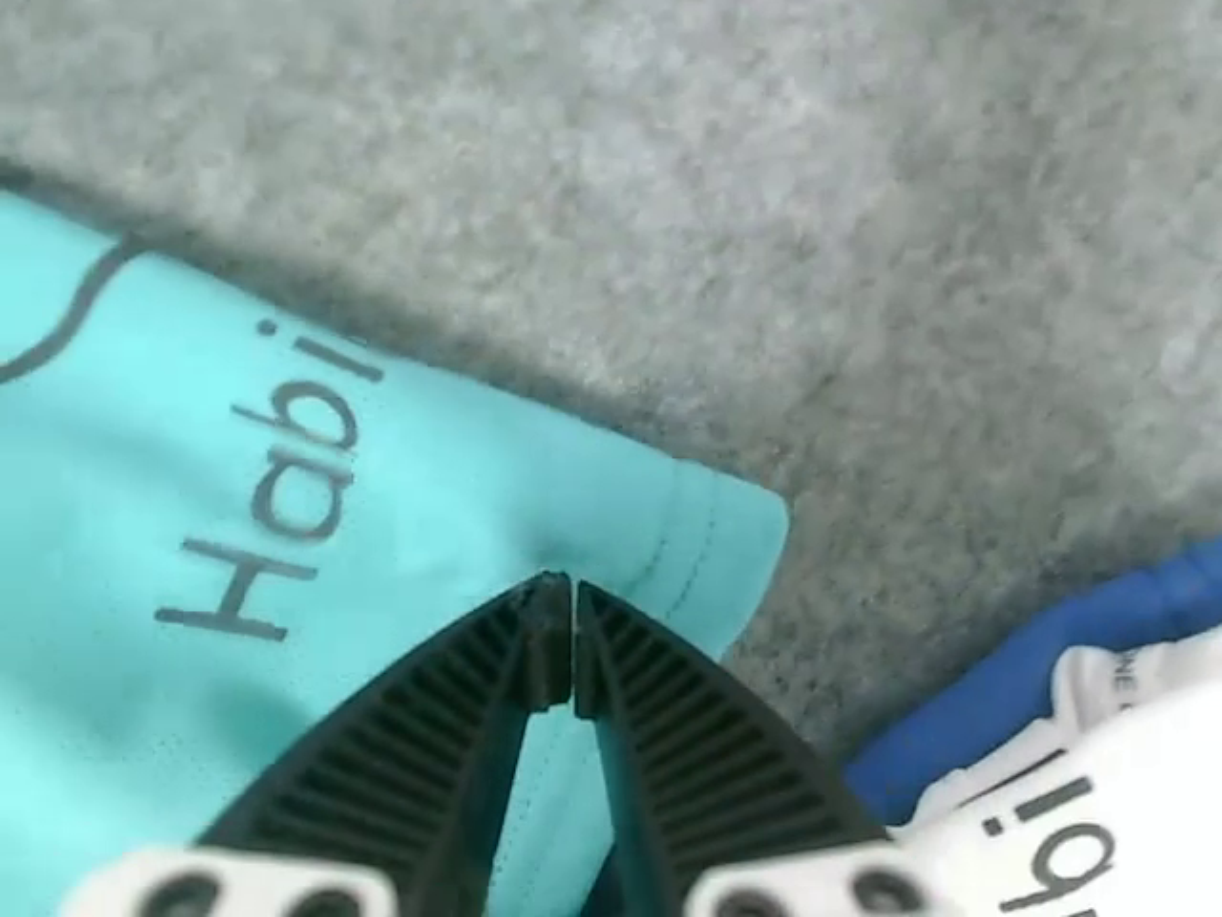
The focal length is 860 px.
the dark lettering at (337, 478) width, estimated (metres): 0.012
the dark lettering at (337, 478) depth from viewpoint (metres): 0.127
